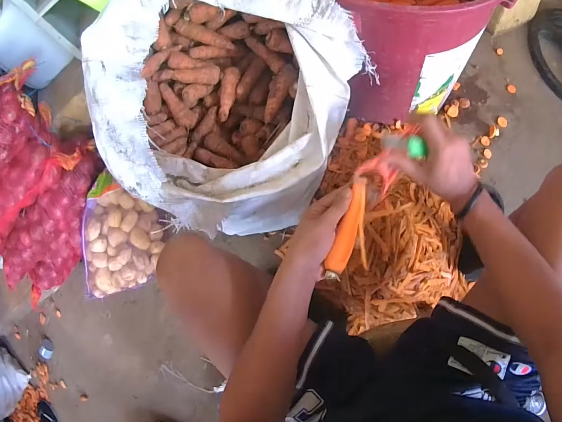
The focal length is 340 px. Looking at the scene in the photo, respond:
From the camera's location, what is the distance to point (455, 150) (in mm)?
373

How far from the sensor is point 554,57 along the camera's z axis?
2.625 feet

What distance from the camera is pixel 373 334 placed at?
543 mm

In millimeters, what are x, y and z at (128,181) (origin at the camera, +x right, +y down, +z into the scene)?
(-268, -46, 538)

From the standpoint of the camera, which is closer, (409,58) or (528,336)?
(528,336)

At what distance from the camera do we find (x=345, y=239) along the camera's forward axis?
0.43m

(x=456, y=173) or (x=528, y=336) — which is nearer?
(x=528, y=336)

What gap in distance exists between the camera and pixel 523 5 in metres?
0.75

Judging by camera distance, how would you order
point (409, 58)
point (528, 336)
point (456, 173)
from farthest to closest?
point (409, 58)
point (456, 173)
point (528, 336)

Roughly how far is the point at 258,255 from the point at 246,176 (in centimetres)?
51.1

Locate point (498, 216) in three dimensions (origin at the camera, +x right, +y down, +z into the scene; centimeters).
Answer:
(26.6, 1.1, 35.0)

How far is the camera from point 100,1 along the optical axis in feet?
2.27

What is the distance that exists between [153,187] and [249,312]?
10.34 inches

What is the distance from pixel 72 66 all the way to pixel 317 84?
31.35 inches

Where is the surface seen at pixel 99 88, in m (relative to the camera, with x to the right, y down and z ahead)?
(-0.322, -0.197, 0.487)

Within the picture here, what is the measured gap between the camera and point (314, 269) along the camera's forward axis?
0.42 meters

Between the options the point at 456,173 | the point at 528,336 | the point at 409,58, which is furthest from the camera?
the point at 409,58

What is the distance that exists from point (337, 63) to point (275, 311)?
15.50 inches

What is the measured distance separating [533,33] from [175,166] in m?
1.26

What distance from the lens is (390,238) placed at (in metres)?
0.64

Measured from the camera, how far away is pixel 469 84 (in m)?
0.87

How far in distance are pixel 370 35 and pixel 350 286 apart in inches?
21.53
